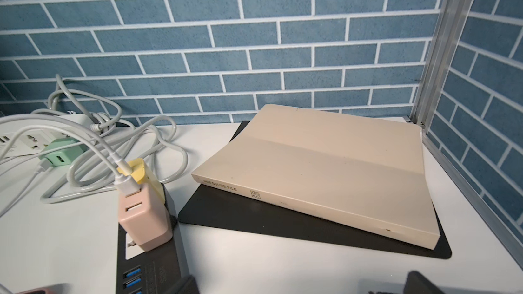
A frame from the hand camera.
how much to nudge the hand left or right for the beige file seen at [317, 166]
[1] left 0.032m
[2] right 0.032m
2
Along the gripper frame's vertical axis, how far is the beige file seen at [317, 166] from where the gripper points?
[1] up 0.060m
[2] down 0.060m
2
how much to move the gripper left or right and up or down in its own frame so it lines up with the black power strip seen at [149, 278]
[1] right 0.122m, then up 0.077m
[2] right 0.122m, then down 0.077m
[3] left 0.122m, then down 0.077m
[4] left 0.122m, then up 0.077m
3
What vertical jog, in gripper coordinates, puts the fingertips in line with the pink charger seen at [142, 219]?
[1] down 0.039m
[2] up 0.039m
1
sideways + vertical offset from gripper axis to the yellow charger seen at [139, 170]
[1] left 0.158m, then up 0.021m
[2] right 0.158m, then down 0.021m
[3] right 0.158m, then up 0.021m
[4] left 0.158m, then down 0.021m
4
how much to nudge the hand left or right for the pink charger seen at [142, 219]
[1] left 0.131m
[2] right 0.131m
1
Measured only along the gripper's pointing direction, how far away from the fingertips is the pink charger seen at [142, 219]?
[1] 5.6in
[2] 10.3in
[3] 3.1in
3
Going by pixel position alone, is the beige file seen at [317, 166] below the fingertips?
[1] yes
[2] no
2
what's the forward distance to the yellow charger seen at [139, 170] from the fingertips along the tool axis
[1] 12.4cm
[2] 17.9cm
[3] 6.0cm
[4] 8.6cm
1
